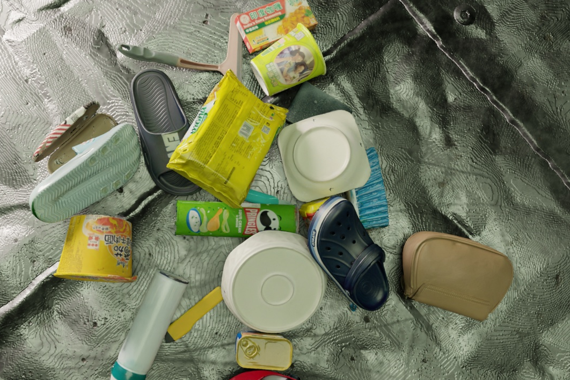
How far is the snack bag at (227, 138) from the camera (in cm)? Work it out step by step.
Edges: (257, 96), (200, 187)
True size across the view ≈ 20.0 cm
Size in the image = √((257 - 200)² + (187 - 96)²) = 107 px
Focal length ≈ 490 px
Depth = focal length · true size / size in the image = 490 · 20.0 / 107 = 91.6 cm
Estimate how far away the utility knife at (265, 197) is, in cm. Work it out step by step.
Edges: (247, 193), (291, 204)
True size across the view ≈ 9.0 cm
Size in the image = √((291 - 247)² + (204 - 193)²) = 45 px
Depth = focal length · true size / size in the image = 490 · 9.0 / 45 = 98.0 cm
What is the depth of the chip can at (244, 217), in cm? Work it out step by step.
Edges: (176, 218), (298, 222)
True size across the view ≈ 23.6 cm
Size in the image = √((298 - 176)² + (222 - 218)²) = 122 px
Depth = focal length · true size / size in the image = 490 · 23.6 / 122 = 94.8 cm
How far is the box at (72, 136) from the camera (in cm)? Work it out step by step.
Edges: (35, 162), (101, 113)
True size across the view ≈ 15.7 cm
Size in the image = √((101 - 35)² + (162 - 113)²) = 82 px
Depth = focal length · true size / size in the image = 490 · 15.7 / 82 = 93.8 cm
